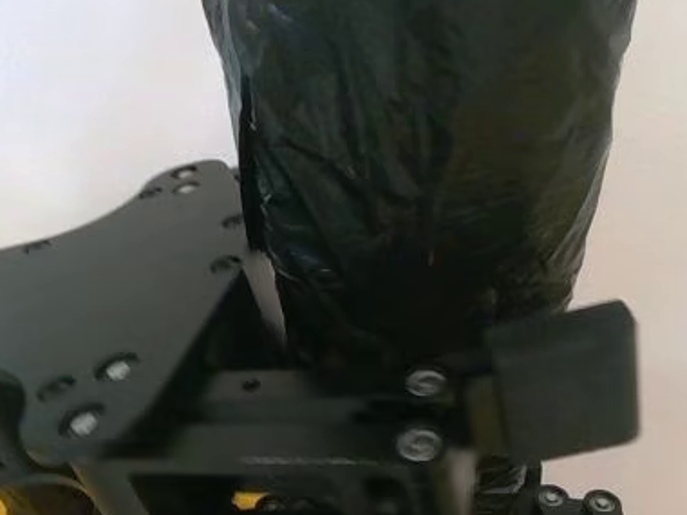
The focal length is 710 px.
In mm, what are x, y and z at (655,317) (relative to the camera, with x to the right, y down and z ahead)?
(109, 21, 241)

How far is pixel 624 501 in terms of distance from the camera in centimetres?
27.1

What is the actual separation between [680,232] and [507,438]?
0.165m

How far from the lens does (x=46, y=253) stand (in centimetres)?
13.5

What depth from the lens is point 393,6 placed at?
0.074m

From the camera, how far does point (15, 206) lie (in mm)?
403

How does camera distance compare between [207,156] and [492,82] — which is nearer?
[492,82]

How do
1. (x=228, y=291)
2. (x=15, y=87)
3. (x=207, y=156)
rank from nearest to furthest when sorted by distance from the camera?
1. (x=228, y=291)
2. (x=207, y=156)
3. (x=15, y=87)

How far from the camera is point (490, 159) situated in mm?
84

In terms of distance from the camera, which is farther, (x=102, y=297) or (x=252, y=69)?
(x=102, y=297)

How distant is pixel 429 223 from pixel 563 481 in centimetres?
22.9

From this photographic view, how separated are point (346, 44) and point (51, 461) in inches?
2.39

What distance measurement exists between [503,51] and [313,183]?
0.028 meters

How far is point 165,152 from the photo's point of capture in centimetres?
33.1

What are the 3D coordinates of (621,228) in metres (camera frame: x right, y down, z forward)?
(0.094, -0.010, 0.237)

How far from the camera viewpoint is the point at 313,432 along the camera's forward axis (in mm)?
91

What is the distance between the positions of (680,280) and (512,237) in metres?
0.168

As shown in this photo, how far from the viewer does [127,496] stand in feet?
0.290

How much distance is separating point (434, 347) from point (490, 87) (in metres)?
0.039

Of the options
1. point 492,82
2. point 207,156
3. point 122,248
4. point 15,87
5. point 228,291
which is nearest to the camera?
point 492,82

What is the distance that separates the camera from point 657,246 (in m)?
0.232

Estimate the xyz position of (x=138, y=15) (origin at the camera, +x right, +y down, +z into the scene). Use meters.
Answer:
(-0.086, -0.102, 0.310)

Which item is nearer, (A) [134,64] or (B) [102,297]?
(B) [102,297]
